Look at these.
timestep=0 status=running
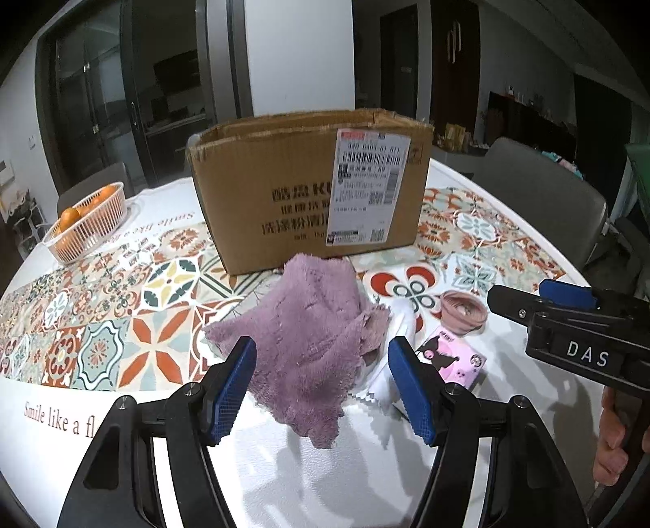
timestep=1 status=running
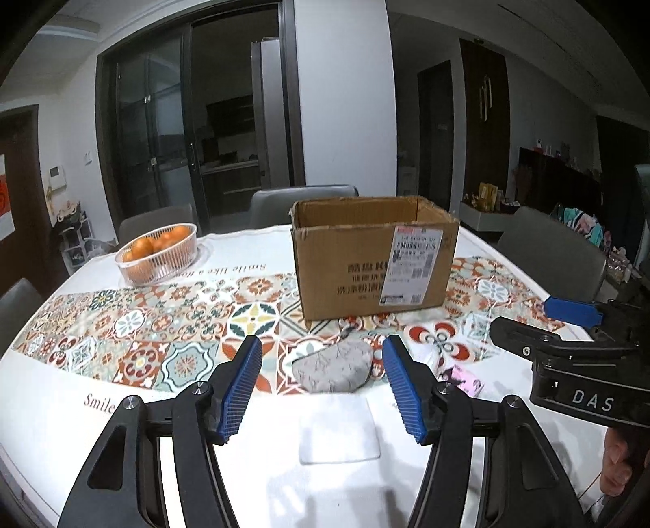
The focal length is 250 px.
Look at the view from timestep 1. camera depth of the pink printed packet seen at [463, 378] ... 9 inches.
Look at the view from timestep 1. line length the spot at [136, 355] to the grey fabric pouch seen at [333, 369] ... 13 inches.
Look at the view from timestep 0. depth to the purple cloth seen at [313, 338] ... 6 inches.
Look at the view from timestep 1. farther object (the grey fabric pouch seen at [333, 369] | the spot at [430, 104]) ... The spot at [430, 104].
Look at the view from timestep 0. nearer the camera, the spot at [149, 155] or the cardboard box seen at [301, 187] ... The cardboard box seen at [301, 187].
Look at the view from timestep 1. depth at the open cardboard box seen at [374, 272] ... 13 inches.
